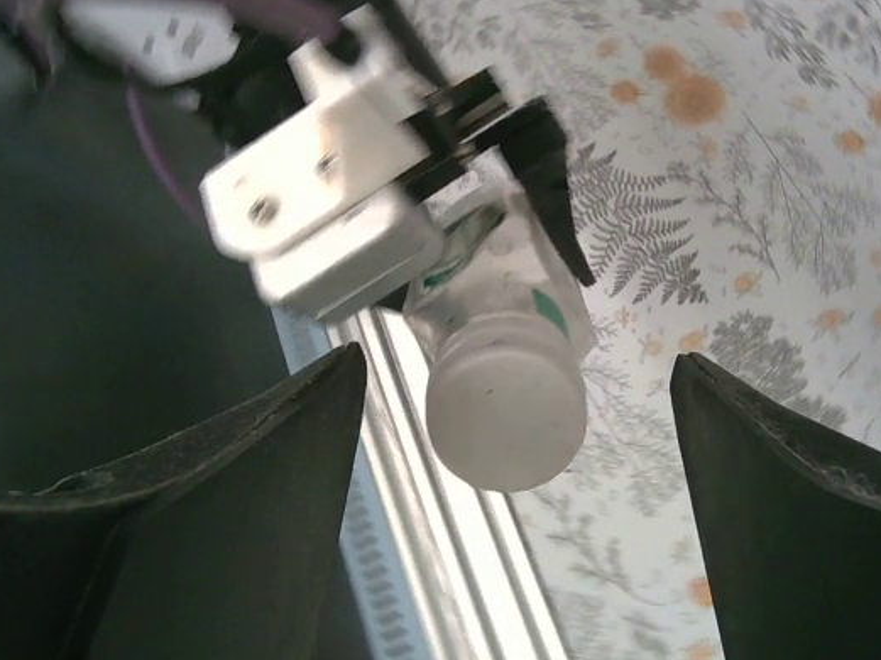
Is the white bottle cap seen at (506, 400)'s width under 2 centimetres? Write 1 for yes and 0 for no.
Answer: 0
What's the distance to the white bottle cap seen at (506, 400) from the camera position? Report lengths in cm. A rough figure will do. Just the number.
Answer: 15
